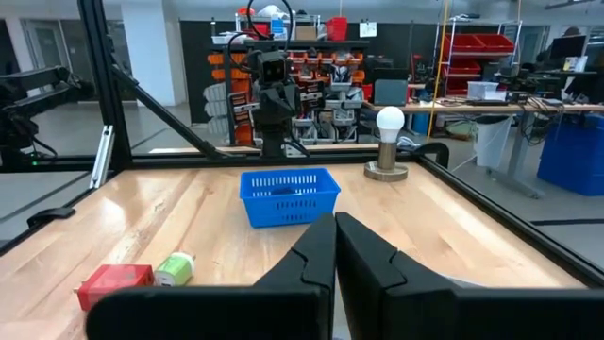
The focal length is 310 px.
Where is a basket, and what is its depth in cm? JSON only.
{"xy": [288, 196], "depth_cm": 45.8}
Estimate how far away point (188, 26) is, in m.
3.535
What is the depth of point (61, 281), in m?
0.358
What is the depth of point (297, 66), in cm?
216.4
